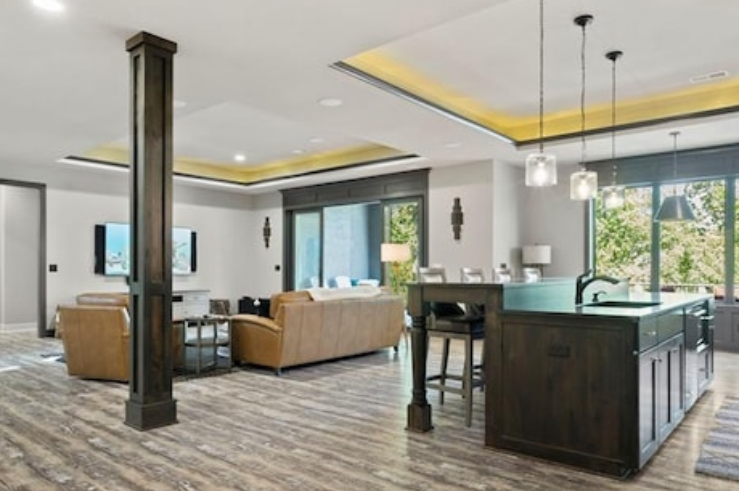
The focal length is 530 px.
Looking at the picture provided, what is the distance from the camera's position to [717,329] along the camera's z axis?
701 cm

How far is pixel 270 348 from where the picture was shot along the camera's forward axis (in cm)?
538

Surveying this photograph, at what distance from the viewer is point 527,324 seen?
3.06 meters

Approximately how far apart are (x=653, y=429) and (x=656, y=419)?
0.09 meters

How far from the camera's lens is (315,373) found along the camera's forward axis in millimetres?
5497

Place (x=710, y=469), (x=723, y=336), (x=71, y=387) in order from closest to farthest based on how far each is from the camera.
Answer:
(x=710, y=469), (x=71, y=387), (x=723, y=336)

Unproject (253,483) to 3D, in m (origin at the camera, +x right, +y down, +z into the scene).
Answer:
(-0.60, 1.23, 2.67)

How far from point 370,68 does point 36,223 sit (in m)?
7.76

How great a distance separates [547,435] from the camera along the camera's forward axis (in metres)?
2.97

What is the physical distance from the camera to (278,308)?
5335mm

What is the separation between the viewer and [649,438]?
2.93 meters

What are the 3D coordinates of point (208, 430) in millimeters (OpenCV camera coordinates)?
(-1099, 1266, 3552)

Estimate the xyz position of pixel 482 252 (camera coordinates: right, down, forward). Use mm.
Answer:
(1687, 117, 7911)

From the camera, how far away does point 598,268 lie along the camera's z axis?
7.96 metres

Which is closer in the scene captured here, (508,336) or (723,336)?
(508,336)

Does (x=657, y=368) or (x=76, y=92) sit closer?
(x=657, y=368)

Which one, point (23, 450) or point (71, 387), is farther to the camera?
point (71, 387)

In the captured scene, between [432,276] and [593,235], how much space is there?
3.42m

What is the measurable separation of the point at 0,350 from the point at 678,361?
25.5 ft

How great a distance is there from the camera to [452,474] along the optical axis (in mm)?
2791

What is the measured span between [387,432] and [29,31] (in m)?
3.57

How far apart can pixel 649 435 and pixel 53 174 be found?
890cm

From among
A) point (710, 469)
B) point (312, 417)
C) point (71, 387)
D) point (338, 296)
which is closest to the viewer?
point (710, 469)
